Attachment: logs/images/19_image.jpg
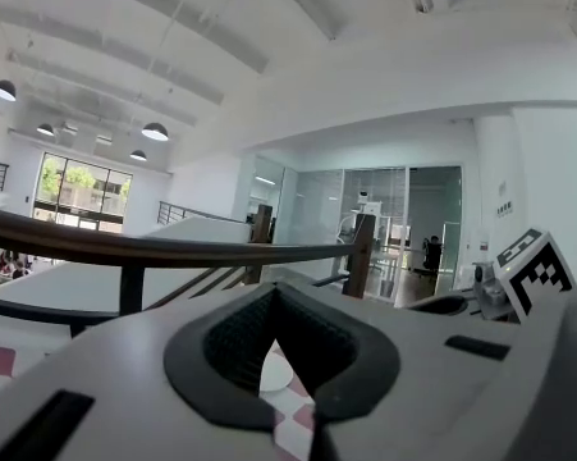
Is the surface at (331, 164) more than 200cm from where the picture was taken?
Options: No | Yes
Yes
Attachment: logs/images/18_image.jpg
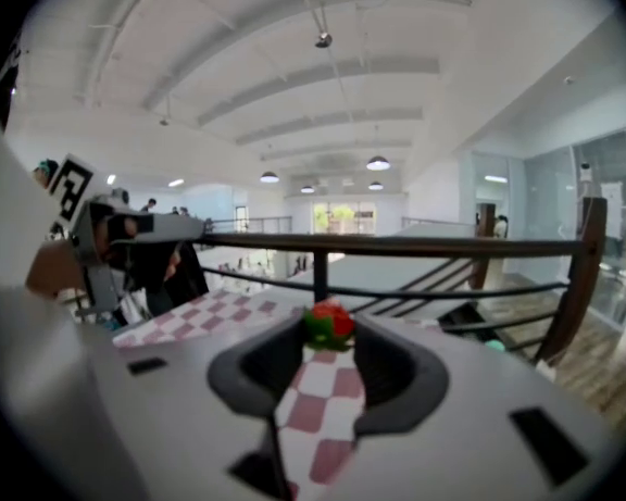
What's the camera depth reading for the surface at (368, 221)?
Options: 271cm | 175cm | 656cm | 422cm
656cm
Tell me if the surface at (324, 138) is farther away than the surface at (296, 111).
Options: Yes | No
Yes
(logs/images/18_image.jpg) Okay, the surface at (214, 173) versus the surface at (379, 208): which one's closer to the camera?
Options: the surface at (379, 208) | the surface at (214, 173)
the surface at (214, 173)
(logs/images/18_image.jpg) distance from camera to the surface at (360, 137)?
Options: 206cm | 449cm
449cm
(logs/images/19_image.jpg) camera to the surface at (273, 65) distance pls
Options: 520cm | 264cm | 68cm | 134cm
264cm
